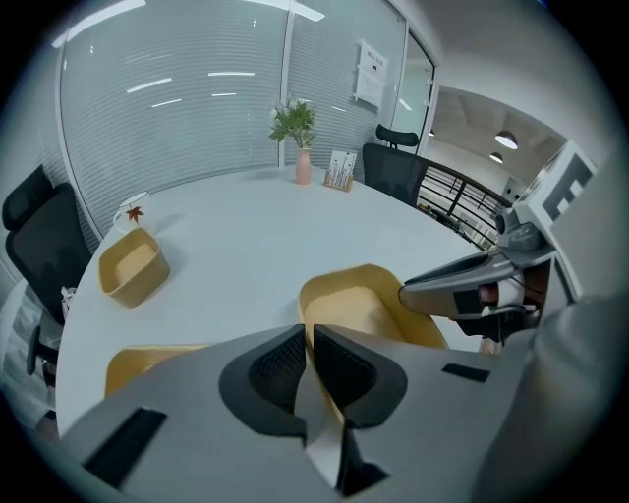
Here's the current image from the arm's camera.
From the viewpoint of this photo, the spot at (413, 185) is 0.94 metres away.
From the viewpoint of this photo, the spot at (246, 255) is 0.23 metres away.
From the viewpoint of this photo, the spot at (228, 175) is 0.63 metres away.
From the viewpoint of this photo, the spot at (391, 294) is 0.15 metres away.
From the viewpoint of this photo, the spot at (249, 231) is 0.28 metres away.
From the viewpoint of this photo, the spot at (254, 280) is 0.20 metres away.
